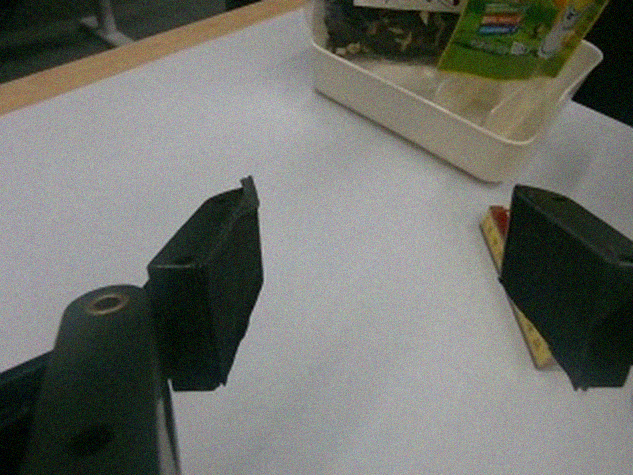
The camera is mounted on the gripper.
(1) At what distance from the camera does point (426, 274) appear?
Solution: 29.7 centimeters.
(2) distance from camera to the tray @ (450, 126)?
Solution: 34.4 centimeters.
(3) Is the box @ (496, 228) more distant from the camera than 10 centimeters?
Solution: Yes.
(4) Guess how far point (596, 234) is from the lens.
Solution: 7.8 centimeters.
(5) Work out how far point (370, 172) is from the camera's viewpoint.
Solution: 36.3 centimeters.
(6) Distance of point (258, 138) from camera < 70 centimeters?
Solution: Yes.
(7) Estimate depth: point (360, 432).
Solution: 22.4 centimeters.
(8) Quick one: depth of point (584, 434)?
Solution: 23.1 centimeters.
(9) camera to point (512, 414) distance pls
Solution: 23.6 centimeters.
